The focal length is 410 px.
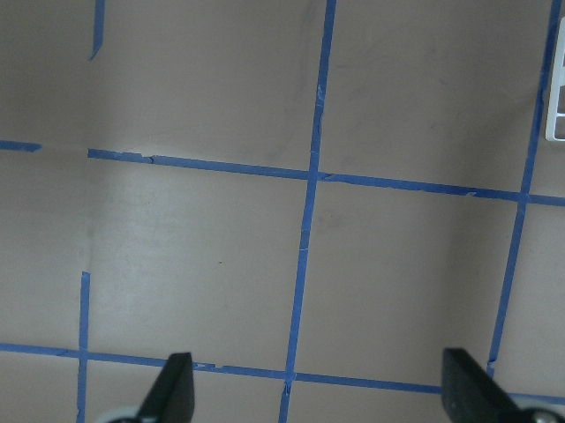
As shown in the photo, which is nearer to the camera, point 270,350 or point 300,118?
point 300,118

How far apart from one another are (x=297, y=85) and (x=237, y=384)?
1.162 feet

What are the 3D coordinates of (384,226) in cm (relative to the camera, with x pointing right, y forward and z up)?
(11.3, 46.5, -1.6)

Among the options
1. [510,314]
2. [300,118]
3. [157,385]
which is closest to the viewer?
[157,385]

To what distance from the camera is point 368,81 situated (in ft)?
1.46

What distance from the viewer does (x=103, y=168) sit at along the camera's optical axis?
0.46 meters

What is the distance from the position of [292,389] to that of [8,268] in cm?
36.2

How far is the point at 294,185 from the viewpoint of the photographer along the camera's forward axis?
1.507 feet

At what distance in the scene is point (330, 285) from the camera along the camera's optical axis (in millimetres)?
474

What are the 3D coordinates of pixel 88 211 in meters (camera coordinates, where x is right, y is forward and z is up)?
(-0.221, 0.464, 0.001)

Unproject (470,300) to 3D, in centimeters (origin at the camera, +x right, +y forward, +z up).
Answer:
(21.5, 47.6, -10.4)

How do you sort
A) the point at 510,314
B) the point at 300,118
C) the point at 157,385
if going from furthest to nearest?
the point at 510,314 > the point at 300,118 > the point at 157,385

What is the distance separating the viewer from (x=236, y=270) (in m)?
0.47

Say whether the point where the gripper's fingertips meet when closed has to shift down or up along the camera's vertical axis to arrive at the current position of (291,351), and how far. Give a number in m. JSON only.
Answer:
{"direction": "down", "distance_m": 0.108}

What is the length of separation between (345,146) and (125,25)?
10.58 inches

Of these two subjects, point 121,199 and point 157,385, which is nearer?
point 157,385

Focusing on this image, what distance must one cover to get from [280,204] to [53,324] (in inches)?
11.94

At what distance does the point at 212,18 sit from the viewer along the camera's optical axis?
43.5 cm

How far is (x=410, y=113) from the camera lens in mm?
448

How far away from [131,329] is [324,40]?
1.288 feet

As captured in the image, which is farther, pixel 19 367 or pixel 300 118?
pixel 19 367

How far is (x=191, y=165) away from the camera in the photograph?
17.97 inches

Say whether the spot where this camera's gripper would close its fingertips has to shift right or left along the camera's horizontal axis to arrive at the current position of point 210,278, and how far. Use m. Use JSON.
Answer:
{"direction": "left", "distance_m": 0.097}

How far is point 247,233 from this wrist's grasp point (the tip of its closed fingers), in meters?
0.31

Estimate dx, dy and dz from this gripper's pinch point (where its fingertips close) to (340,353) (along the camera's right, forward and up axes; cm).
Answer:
(5.4, 32.5, -11.1)

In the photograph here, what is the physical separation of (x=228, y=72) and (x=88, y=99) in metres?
0.15

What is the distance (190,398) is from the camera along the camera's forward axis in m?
0.14
